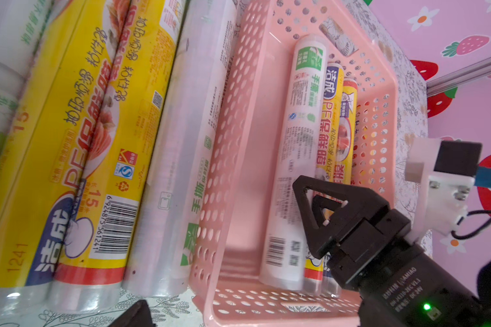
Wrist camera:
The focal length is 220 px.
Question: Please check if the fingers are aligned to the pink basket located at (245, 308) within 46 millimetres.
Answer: No

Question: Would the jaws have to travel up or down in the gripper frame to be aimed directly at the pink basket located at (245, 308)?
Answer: down

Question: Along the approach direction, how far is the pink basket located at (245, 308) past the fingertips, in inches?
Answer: 2.0

